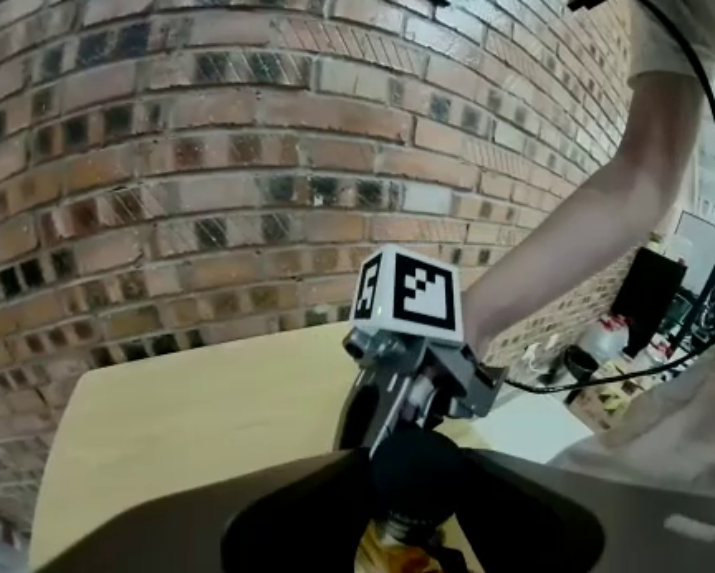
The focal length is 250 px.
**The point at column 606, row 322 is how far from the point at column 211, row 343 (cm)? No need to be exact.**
Around 204 cm.

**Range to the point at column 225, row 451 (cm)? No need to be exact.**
Around 25 cm.

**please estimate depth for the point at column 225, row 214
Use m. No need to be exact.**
Around 0.38 m.

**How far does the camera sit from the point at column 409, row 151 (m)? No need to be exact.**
Around 0.43 m.

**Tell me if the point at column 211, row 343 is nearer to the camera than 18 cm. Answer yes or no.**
No.

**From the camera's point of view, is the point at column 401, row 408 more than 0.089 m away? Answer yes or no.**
Yes.

